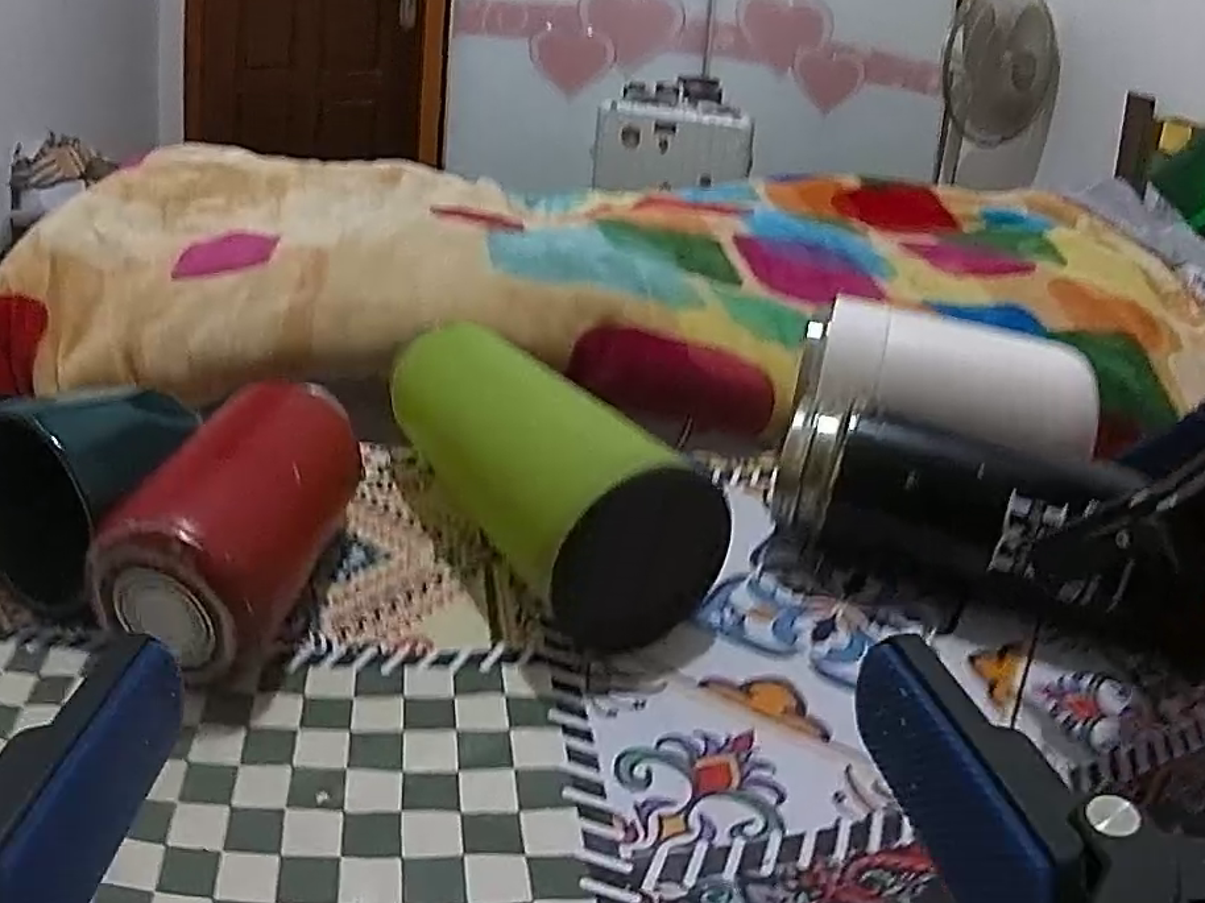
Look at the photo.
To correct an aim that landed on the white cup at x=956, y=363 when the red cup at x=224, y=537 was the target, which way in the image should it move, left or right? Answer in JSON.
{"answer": "left"}
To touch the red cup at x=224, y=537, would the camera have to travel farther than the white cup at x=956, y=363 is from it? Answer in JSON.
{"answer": "no"}
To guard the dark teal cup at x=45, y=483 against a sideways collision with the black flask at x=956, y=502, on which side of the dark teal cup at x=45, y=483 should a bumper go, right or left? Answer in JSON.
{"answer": "right"}
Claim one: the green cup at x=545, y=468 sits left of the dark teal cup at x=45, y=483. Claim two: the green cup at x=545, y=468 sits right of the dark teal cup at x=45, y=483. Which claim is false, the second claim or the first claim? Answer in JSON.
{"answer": "the first claim"}
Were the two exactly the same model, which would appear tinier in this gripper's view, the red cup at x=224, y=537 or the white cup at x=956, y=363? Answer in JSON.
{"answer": "the white cup"}
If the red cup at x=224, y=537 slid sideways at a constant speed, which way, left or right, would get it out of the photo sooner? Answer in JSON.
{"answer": "left"}
